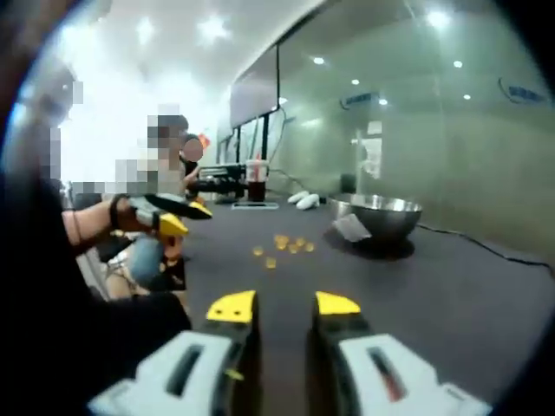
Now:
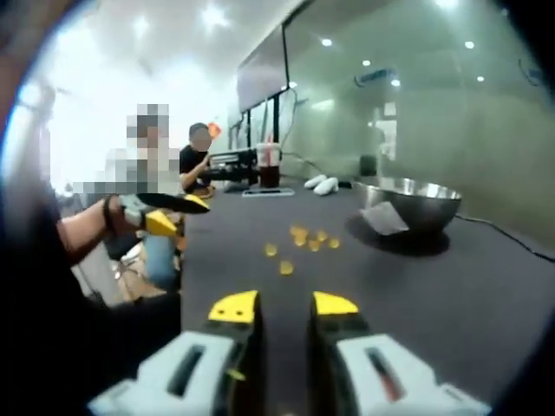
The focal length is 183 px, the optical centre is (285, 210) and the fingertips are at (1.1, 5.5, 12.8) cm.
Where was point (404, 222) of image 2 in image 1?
[367, 230]
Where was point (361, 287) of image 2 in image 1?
[333, 285]
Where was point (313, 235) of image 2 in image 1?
[293, 241]
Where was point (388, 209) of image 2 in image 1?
[353, 219]
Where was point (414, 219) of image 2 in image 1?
[379, 229]
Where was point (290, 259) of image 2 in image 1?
[274, 257]
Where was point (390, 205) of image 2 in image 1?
[355, 217]
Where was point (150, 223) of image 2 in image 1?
[164, 224]
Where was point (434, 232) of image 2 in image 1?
[399, 240]
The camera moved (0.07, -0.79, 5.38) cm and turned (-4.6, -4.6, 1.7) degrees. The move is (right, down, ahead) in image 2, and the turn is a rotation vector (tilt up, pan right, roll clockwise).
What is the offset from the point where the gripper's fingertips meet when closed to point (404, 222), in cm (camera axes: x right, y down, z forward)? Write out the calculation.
Match in image 1: (367, 230)
Lens distortion: too large to triangulate
Depth: about 19.6 cm
Right of the camera: about 15.1 cm
Down from the camera: about 1.6 cm
From the fingertips = (right, down, depth) - fingertips = (15.1, 1.6, 19.6) - (1.1, 5.5, 12.8) = (14.0, -3.9, 6.8) cm
Between the fingers? no
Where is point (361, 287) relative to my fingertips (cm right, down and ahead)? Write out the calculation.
Match in image 1: (333, 285)
Lens distortion: too large to triangulate
Depth: about 16.3 cm
Right of the camera: about 7.7 cm
Down from the camera: about 7.9 cm
From the fingertips = (right, down, depth) - fingertips = (7.7, 7.9, 16.3) - (1.1, 5.5, 12.8) = (6.6, 2.4, 3.5) cm
Between the fingers? no
